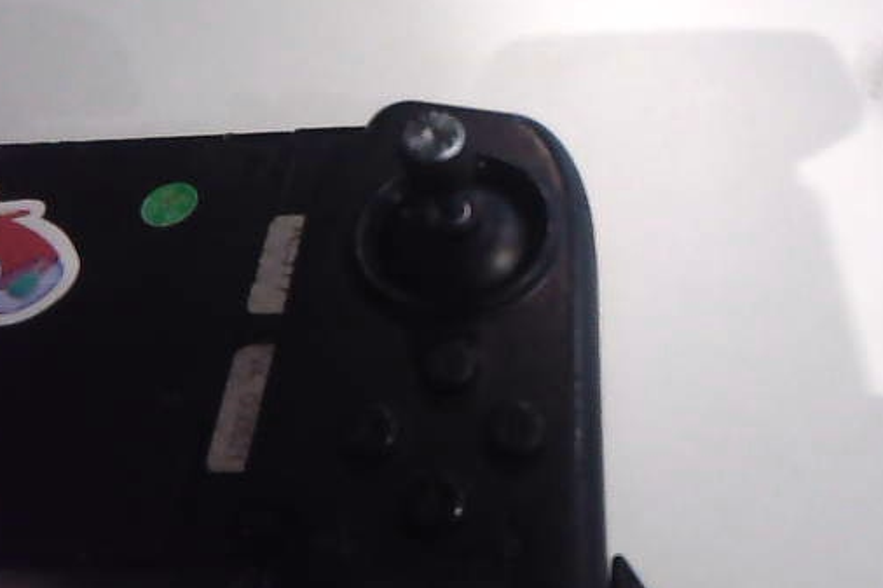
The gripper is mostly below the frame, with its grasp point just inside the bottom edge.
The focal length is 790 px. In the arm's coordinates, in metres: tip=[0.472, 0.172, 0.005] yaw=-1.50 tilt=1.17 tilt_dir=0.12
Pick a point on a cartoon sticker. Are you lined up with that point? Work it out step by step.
Cartoon sticker: pixel (13, 260)
Going straight down, the gripper lands at: (440, 566)
Offset right in the picture ≈ -0.079 m
Offset up in the picture ≈ 0.052 m
Picture right, in the arm's axes = (cos(yaw), sin(yaw)) = (cos(-1.50), sin(-1.50)) = (0.071, -0.997)
Picture up, in the arm's axes = (-sin(yaw), cos(yaw)) = (0.997, 0.071)
Move = offset right × picture right + offset up × picture up = -0.079 × (0.071, -0.997) + 0.052 × (0.997, 0.071) = (0.046, 0.082) m
New position = tip + move = (0.472, 0.172) + (0.046, 0.082) = (0.518, 0.254) m
Distance to move = √(0.046² + 0.082²) = 0.094 m
Lined up (within 0.02 m)? 0.094 ≥ 0.02, so no
